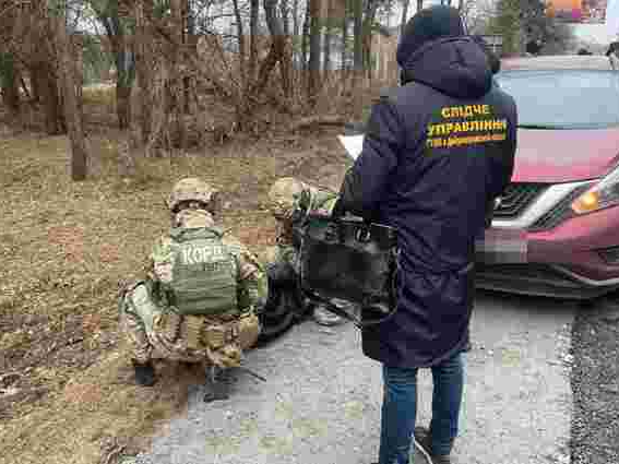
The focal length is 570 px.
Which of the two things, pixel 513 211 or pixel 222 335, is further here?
pixel 513 211

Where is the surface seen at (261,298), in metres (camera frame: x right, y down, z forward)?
(-0.26, 0.36, 3.06)

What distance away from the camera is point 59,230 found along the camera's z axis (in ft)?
20.2

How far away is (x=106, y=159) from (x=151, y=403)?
22.4 ft

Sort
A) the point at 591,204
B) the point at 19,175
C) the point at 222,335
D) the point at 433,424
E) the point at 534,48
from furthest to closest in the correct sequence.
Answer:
the point at 534,48, the point at 19,175, the point at 591,204, the point at 222,335, the point at 433,424

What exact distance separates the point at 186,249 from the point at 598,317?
2818mm

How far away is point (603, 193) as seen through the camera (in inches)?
140

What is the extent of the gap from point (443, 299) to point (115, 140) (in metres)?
9.50

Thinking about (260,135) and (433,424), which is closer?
(433,424)

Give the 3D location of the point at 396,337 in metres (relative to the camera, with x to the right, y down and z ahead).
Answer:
(0.31, 0.38, 2.07)

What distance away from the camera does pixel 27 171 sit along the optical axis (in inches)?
331

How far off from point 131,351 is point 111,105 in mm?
12359

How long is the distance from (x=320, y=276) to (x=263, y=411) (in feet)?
3.72

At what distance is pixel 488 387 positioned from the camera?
123 inches

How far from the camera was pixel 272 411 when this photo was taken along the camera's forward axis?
2.94 m

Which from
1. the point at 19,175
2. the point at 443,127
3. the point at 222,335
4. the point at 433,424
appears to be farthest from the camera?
the point at 19,175

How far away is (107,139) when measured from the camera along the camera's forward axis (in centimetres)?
1054

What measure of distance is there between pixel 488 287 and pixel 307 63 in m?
9.47

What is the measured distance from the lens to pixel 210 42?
31.8ft

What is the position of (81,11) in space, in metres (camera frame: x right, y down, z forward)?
(-3.58, -3.46, 8.88)

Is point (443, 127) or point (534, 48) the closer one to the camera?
point (443, 127)

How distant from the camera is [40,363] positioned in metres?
3.87

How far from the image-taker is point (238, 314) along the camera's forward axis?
2998 mm
